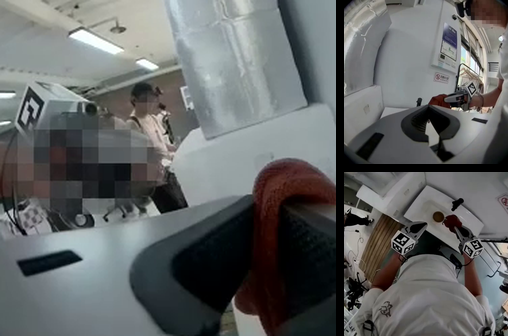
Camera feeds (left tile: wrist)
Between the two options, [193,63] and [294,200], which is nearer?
[294,200]

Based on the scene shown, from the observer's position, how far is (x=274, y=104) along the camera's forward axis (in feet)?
1.79

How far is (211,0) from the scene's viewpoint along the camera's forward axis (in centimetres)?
49.1

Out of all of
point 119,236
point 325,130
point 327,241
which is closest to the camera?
point 327,241

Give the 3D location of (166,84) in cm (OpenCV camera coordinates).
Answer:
(-10.8, -168.9, 419.4)

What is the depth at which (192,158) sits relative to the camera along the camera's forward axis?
23.33 inches

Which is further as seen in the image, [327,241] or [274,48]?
[274,48]

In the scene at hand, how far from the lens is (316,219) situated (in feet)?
0.23

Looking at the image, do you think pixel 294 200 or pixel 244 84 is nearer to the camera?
pixel 294 200

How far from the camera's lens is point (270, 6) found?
0.44 metres

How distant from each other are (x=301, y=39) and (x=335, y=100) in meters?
0.25

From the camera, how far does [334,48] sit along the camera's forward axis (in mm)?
334

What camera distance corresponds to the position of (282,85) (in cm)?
51.7

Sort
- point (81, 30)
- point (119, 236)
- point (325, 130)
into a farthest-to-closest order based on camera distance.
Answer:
1. point (81, 30)
2. point (325, 130)
3. point (119, 236)

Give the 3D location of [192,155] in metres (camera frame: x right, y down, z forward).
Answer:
(0.066, -0.032, 0.591)

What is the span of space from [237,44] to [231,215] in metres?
0.59

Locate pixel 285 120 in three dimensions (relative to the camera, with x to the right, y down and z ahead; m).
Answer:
(0.329, -0.123, 0.514)

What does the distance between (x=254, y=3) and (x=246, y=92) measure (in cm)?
29.5

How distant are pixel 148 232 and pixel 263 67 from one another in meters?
0.60

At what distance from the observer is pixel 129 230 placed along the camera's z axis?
0.09 metres

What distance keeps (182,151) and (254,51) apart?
0.38 m

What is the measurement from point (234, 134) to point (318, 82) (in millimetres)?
326

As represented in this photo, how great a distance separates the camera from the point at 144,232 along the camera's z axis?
8.6cm
